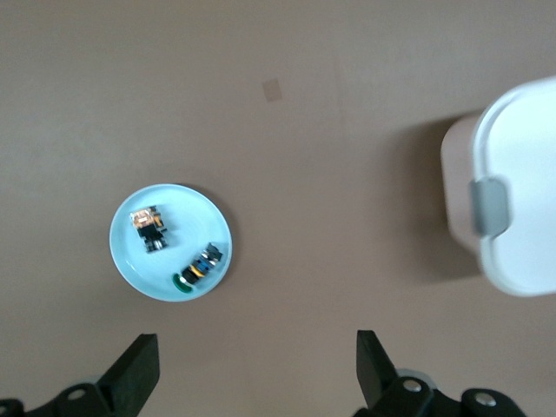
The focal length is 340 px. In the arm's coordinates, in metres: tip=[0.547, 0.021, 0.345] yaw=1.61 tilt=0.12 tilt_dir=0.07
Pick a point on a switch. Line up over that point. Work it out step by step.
Switch: pixel (202, 265)
Spot straight below the gripper: (272, 204)
Gap right in the image ~ -0.105 m
Gap up in the image ~ -0.082 m
Image right, in the arm's axes = (cos(yaw), sin(yaw)) = (cos(1.61), sin(1.61)) = (-0.039, 0.999)
Image up, in the arm's axes = (-sin(yaw), cos(yaw)) = (-0.999, -0.039)
Move = gap right * image right + gap up * image up = -0.105 * (-0.039, 0.999) + (-0.082) * (-0.999, -0.039) = (0.086, -0.102) m
Target = tip + move = (0.547, 0.021) + (0.086, -0.102) = (0.633, -0.081) m
Distance to move = sqrt(0.086**2 + (-0.102)**2) = 0.133 m
Lined up before moving (within 0.02 m)? 0.133 >= 0.02, so no
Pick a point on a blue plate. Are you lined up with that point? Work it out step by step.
Blue plate: pixel (163, 274)
Spot straight below the gripper: (272, 204)
Gap right in the image ~ -0.177 m
Gap up in the image ~ -0.108 m
Image right, in the arm's axes = (cos(yaw), sin(yaw)) = (cos(1.61), sin(1.61)) = (-0.039, 0.999)
Image up, in the arm's axes = (-sin(yaw), cos(yaw)) = (-0.999, -0.039)
Move = gap right * image right + gap up * image up = -0.177 * (-0.039, 0.999) + (-0.108) * (-0.999, -0.039) = (0.115, -0.173) m
Target = tip + move = (0.547, 0.021) + (0.115, -0.173) = (0.662, -0.152) m
Distance to move = sqrt(0.115**2 + (-0.173)**2) = 0.208 m
Lined up (within 0.02 m)? 0.208 >= 0.02, so no
